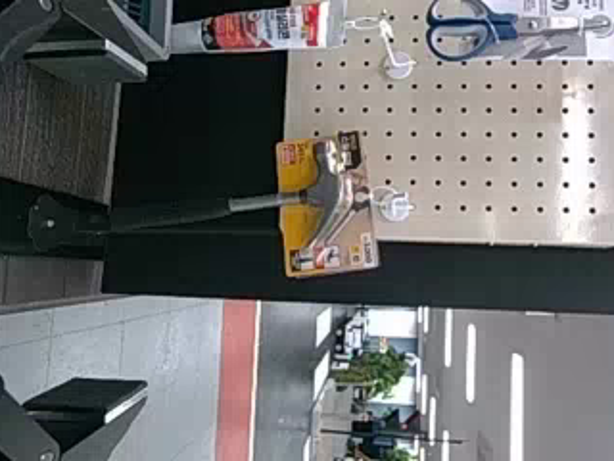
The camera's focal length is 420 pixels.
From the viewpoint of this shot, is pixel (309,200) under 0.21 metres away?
no
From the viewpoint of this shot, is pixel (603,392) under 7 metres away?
yes
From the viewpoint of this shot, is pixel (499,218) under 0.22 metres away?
no
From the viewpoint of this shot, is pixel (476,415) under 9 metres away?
yes
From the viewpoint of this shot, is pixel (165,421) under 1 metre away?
no
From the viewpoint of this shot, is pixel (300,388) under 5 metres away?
yes
